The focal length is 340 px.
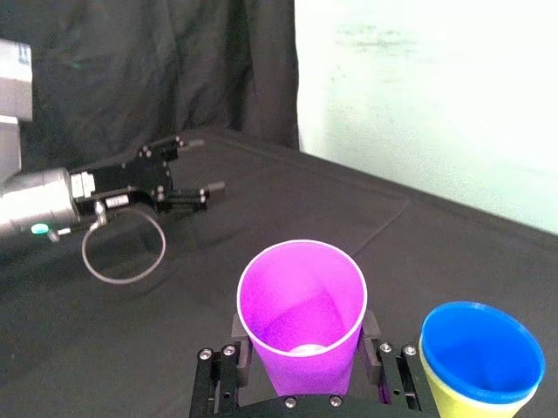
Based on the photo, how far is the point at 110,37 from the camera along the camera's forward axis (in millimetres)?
665

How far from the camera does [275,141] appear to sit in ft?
3.041

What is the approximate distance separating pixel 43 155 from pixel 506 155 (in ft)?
3.029

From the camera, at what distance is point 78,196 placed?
0.334m

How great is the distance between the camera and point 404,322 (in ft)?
1.084

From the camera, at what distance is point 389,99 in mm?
793

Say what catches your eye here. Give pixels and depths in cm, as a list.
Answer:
- purple cup (302, 315): 20.0 cm
- blue cup (480, 353): 23.3 cm

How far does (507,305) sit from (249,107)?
2.502 feet

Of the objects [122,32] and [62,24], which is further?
[122,32]

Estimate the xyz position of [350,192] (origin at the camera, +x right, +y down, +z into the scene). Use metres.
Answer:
(0.107, -0.034, 0.540)

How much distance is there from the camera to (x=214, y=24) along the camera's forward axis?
2.471 ft

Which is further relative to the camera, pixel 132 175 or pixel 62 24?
pixel 62 24

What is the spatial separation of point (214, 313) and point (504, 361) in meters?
0.257

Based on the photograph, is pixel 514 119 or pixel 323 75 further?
pixel 323 75

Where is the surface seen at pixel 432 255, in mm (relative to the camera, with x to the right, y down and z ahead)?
(178, 49, 405)

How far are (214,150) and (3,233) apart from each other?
463 mm

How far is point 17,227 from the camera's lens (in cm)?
31.7

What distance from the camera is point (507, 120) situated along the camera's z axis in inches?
24.79
